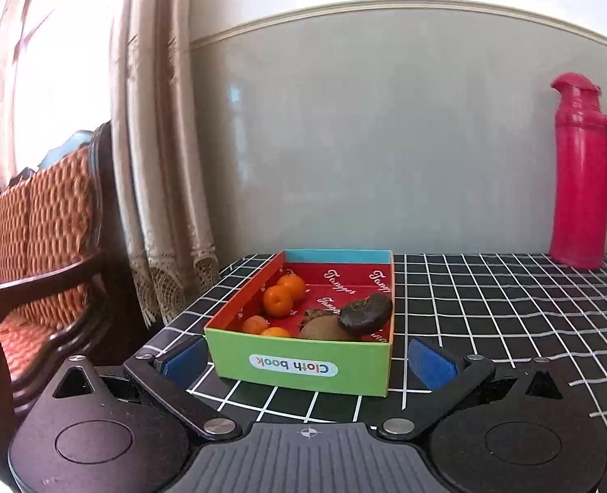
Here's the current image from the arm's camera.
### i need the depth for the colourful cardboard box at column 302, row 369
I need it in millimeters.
That's 239 millimeters.

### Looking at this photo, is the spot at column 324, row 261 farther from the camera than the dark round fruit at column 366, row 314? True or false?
true

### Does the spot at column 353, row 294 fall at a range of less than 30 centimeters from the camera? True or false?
false

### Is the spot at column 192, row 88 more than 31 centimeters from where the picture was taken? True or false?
true

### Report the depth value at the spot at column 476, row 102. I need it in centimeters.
Roughly 49.0 centimeters.

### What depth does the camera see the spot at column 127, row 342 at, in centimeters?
65.9 centimeters or so.

